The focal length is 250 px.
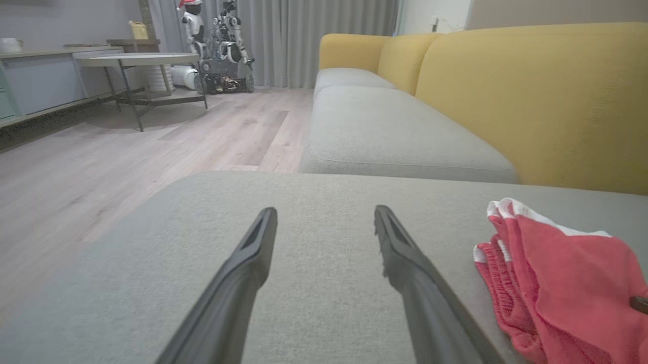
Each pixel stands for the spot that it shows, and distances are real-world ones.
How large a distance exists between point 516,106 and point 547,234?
0.645 metres

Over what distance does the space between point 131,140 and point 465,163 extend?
5.974 ft

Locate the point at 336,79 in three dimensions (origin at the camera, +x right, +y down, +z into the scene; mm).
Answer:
(96, -827, 1794)

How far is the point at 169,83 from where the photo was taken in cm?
279.3

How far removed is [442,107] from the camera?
112.7 centimetres

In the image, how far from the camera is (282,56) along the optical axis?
3328 mm

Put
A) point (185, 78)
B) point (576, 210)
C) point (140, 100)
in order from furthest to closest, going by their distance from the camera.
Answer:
point (185, 78) > point (140, 100) > point (576, 210)

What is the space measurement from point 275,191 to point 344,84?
4.555 ft

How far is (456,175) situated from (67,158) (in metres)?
1.827

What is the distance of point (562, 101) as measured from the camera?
543 mm

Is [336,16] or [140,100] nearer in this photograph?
[140,100]

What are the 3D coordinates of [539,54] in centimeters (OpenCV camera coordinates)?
(56.9, -36.5, 62.2)

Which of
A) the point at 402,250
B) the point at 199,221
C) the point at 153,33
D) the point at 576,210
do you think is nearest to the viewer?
the point at 402,250

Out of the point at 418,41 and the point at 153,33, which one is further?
the point at 153,33

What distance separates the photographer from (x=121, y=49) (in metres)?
2.090

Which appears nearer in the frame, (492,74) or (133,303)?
(133,303)

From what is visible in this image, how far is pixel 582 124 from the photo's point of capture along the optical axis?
507 millimetres

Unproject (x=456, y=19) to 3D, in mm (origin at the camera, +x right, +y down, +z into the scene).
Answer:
(893, -1164, 1610)

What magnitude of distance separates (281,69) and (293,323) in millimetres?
3731

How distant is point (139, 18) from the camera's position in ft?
8.318

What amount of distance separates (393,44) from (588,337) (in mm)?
2333

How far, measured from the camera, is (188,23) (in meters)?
2.830

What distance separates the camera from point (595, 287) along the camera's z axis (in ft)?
0.609
